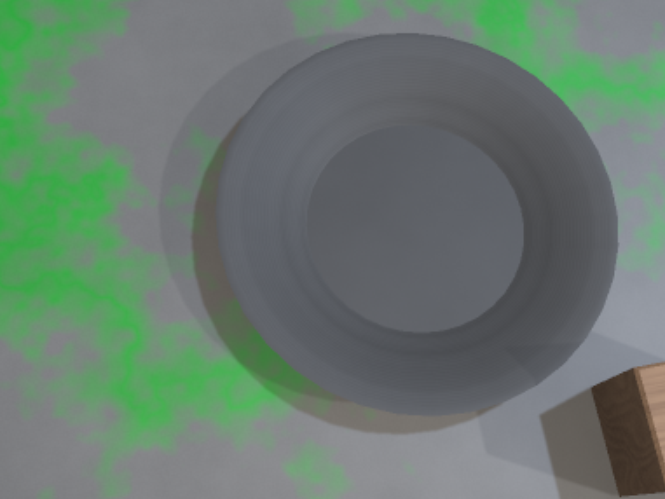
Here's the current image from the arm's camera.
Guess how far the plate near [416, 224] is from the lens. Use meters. 0.338m from the camera.
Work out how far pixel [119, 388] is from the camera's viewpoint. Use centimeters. Pixel [119, 388] sits about 31.3cm away.
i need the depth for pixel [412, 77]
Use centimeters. The depth is 35.1cm.
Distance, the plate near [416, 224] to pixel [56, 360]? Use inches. They're about 5.8in apart.
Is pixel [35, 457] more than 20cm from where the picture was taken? Yes
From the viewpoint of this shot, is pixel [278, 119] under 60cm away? Yes
